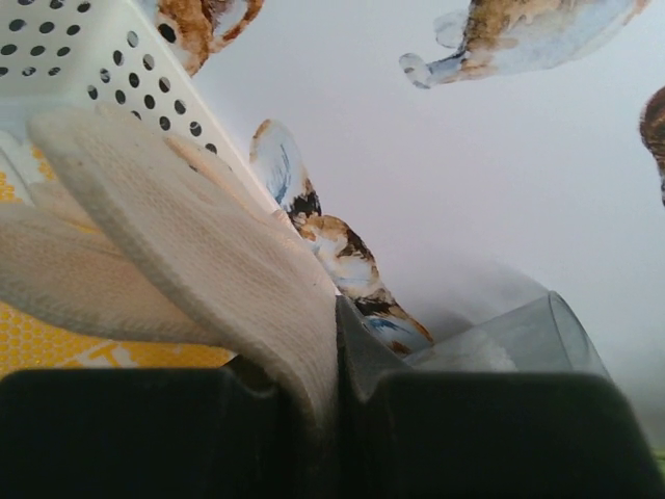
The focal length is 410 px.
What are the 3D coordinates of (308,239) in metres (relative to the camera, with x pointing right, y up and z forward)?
(-0.017, 0.014, 0.427)

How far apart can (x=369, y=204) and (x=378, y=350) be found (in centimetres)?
30.5

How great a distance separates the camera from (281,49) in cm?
34.0

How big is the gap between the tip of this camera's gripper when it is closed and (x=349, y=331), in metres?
0.045

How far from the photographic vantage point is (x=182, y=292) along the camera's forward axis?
85 mm

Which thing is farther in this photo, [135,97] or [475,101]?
[475,101]

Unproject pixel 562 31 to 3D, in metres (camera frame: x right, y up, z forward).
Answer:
(0.165, 0.153, 0.278)

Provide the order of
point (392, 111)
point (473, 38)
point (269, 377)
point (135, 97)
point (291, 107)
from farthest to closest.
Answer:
point (291, 107) > point (392, 111) > point (473, 38) > point (135, 97) > point (269, 377)

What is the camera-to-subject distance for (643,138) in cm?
29.6

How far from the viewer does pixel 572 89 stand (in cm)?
29.4

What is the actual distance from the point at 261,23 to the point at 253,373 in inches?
13.19

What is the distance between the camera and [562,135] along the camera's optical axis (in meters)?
0.311

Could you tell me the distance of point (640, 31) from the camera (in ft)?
0.875

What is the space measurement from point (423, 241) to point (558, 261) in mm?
120

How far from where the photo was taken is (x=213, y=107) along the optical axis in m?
0.383

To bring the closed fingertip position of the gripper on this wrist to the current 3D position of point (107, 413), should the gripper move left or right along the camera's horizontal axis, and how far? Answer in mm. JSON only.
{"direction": "left", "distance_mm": 16}

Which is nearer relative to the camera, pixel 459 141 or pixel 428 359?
pixel 459 141

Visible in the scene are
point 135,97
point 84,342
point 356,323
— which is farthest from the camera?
point 135,97

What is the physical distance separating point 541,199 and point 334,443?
317 millimetres

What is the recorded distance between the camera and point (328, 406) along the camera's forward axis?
3.64 inches

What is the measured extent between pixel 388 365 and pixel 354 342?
0.015m

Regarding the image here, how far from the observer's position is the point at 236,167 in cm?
23.7

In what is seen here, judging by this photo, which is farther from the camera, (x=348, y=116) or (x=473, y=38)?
(x=348, y=116)

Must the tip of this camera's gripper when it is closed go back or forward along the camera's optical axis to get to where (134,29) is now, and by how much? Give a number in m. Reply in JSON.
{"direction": "forward", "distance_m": 0.074}

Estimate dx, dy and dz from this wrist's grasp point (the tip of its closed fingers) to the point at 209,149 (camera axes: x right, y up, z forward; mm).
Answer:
(-66, 79, 87)

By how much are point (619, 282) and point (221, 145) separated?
35.2 centimetres

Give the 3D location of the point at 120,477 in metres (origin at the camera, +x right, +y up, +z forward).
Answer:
(-0.015, -0.016, 0.029)
